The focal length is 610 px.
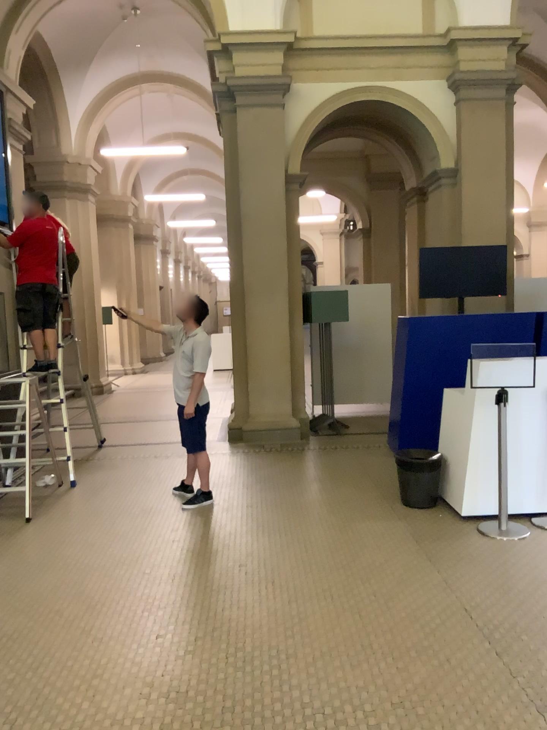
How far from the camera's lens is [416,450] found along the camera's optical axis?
4.84 metres

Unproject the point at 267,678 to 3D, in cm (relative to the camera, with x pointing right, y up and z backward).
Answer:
(-3, -135, -261)

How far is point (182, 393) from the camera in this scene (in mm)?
4945

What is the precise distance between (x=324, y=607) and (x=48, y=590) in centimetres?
160

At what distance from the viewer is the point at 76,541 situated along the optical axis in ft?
13.9

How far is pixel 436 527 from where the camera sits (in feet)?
14.1

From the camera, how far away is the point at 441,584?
11.2 ft

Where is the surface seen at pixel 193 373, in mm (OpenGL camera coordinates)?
(-647, -86, -4879)

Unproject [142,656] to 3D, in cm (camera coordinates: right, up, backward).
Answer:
(-61, -135, -281)

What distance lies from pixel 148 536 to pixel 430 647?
2.21m

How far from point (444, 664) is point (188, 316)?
311cm

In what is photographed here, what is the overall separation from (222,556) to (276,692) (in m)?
1.45

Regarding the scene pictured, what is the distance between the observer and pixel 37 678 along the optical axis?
2.68 metres

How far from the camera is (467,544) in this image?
13.1ft

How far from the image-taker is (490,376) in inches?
173

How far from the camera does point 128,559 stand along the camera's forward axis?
12.9 feet

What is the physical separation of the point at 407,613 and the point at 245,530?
1537 millimetres
